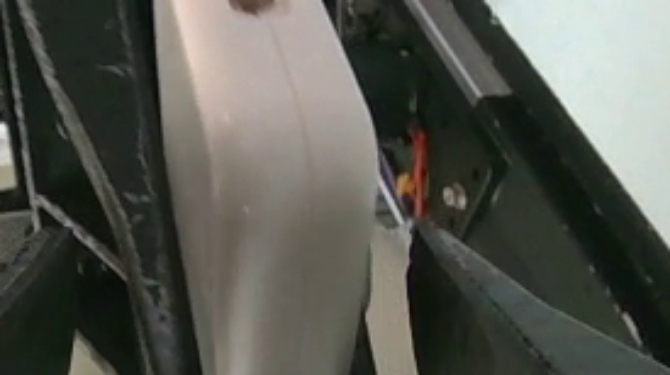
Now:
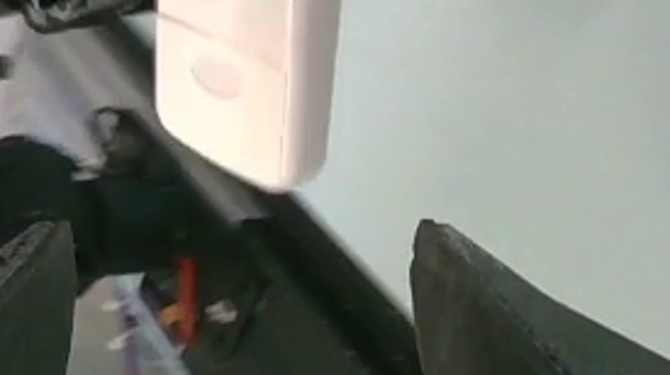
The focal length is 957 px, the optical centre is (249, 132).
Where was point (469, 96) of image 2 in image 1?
out of view
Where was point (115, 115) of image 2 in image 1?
out of view
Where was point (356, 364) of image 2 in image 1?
[595, 279]
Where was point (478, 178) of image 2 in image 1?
out of view
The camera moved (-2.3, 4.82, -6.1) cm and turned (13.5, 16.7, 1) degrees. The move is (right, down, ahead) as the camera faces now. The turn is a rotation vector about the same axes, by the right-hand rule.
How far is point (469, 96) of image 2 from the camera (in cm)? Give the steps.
In image 1: out of view, so can't triangulate
Depth by eye ≈ 43.8 cm
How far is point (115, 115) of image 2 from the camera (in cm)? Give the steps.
In image 1: out of view, so can't triangulate
Depth by eye ≈ 68.1 cm
